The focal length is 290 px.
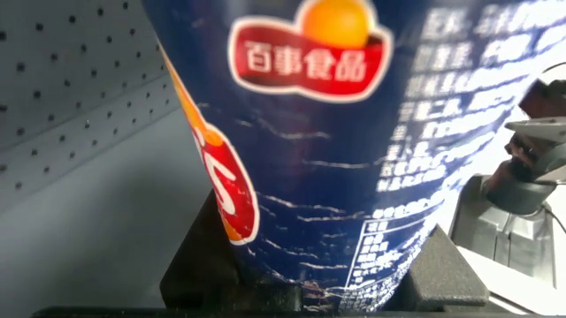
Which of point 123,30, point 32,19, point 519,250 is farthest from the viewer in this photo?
point 519,250

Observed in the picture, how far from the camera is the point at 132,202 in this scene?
0.281 meters

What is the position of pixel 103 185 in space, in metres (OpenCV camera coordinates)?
(-0.181, 0.023, 0.289)

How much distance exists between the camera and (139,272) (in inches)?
9.21

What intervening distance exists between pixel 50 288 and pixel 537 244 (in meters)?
0.588

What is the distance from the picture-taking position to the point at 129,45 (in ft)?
0.929

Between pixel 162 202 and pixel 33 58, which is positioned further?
pixel 162 202

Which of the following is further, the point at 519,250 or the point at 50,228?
the point at 519,250

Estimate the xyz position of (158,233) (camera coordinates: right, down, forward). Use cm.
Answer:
(-11.2, 6.4, 26.1)

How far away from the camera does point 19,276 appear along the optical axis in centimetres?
21.9

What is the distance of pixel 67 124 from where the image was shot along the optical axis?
0.884ft

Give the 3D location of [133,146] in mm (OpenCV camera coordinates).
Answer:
(-171, -19, 331)

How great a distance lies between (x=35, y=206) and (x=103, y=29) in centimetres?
17.3

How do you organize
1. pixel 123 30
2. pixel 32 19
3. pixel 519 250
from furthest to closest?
pixel 519 250 → pixel 123 30 → pixel 32 19

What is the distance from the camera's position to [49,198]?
0.270m

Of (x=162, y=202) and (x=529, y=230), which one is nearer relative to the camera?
(x=162, y=202)

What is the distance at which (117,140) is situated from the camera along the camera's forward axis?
1.072 ft

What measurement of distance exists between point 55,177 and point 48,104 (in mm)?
78

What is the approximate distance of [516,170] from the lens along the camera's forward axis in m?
0.405

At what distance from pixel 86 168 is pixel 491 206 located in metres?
0.559

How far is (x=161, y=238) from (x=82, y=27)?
0.192 m

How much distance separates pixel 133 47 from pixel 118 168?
0.127m

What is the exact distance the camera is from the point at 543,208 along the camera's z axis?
463 millimetres
